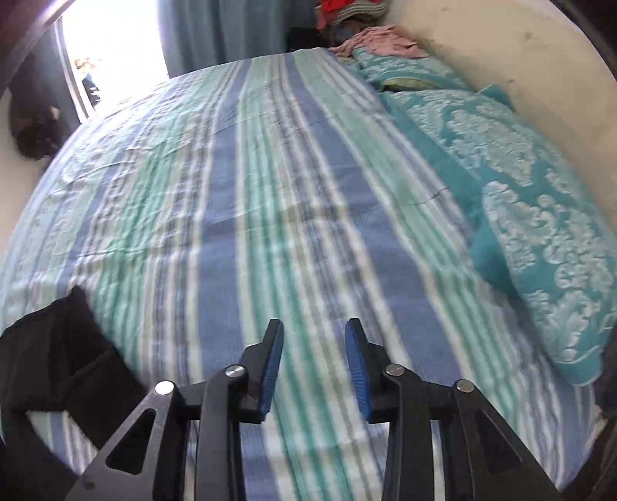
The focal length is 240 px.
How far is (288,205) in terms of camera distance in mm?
329

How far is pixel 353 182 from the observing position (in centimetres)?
35.2

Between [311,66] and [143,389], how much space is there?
1070mm

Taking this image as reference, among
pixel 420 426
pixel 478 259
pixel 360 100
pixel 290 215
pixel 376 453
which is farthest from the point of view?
pixel 360 100

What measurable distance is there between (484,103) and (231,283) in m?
0.622

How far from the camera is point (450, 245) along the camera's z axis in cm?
28.3

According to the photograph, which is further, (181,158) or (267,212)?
(181,158)

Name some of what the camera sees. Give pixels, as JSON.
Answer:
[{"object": "teal patterned pillow", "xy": [540, 231]}]

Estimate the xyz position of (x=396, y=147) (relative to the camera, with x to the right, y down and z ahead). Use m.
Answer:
(0.155, -0.222, 0.392)

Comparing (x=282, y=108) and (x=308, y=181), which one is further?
(x=282, y=108)

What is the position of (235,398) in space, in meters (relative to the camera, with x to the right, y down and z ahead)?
(-0.026, 0.044, 0.066)

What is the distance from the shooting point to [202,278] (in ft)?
0.894

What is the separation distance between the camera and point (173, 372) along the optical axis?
21.1 cm

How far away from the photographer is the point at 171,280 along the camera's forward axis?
0.882 feet

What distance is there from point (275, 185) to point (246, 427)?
328mm

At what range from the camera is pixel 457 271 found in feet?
0.865

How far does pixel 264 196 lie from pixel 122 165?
1.412 ft

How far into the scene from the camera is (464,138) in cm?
30.1
